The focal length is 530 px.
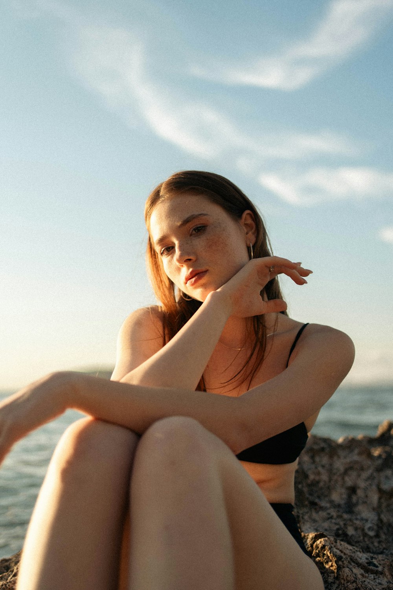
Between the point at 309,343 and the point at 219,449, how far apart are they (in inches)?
41.7

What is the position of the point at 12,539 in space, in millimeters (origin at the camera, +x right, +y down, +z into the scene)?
(-1626, 2154, 4715)

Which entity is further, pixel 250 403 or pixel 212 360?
pixel 212 360

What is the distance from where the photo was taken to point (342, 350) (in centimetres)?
266

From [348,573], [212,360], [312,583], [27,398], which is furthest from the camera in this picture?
[212,360]

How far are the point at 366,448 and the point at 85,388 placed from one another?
9.82 feet

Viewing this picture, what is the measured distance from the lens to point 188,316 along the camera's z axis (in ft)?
11.5

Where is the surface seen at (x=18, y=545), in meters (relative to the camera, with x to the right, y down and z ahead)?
(-1.51, 2.12, 4.53)

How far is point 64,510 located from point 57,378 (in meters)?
0.45

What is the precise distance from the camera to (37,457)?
335 inches

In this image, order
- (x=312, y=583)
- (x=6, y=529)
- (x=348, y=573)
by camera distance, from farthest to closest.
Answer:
(x=6, y=529), (x=348, y=573), (x=312, y=583)

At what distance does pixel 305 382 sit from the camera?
2482mm

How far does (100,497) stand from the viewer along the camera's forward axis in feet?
5.94

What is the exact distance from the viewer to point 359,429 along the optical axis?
58.5 ft

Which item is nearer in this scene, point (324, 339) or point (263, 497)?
point (263, 497)

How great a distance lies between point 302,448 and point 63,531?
61.4 inches

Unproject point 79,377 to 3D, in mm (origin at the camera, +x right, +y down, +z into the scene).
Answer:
(-430, 304, 1963)

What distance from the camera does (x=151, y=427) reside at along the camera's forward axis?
1905 mm

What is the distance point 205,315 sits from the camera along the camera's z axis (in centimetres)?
258

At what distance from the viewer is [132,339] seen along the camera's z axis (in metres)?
3.12

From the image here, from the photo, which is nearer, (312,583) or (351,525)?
(312,583)

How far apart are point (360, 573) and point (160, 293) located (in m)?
2.05

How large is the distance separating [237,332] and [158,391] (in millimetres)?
1448
